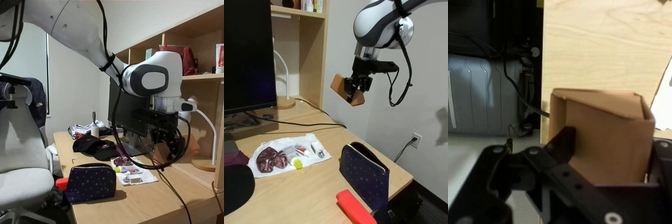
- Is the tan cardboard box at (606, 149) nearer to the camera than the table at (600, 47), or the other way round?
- The tan cardboard box.
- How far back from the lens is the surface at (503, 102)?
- Approximately 93.5 centimetres.
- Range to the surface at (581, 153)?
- Approximately 16.4 centimetres.
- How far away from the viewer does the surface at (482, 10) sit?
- Approximately 74.5 centimetres.
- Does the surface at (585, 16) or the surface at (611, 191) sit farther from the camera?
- The surface at (585, 16).
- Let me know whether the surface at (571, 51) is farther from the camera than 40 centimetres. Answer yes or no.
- No.
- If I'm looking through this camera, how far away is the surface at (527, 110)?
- Approximately 100.1 centimetres.
